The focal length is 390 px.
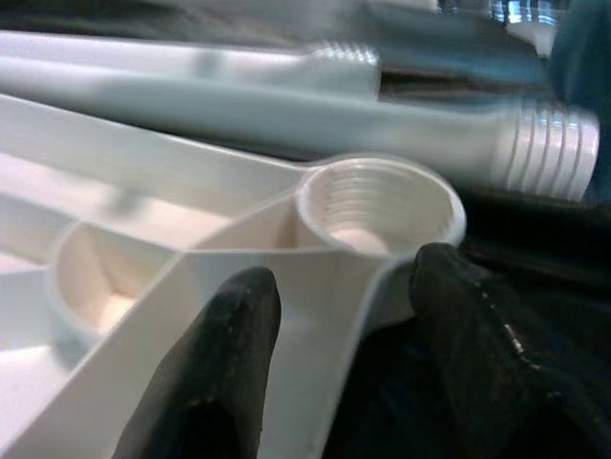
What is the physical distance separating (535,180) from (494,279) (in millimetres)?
94

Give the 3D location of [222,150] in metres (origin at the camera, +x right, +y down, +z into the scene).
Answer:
(-0.036, -0.032, 0.158)

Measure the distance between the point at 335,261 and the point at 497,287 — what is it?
0.044 meters

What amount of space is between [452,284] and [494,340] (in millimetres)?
17

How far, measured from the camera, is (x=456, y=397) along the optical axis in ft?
0.238

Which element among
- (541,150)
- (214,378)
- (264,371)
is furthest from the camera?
(541,150)

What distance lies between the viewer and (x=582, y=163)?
0.149 m

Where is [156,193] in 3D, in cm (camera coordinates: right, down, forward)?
(-7.6, -1.7, 18.7)

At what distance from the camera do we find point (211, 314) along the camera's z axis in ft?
0.235

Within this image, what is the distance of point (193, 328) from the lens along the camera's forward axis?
0.069 meters

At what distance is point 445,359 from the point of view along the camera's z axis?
0.258ft

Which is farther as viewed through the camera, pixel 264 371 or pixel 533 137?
pixel 533 137

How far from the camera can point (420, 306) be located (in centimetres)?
9.3

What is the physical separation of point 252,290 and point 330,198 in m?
0.076

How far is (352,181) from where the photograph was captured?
150mm

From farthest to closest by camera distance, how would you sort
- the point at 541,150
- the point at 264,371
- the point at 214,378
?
the point at 541,150 → the point at 264,371 → the point at 214,378

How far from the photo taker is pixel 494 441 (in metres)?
0.063

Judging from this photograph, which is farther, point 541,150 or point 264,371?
point 541,150

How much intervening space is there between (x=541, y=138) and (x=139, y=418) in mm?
162

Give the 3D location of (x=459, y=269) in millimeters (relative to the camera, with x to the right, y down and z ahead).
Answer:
(31, 9, 82)

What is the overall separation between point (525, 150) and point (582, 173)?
0.022 metres

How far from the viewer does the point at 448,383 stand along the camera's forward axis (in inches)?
3.00
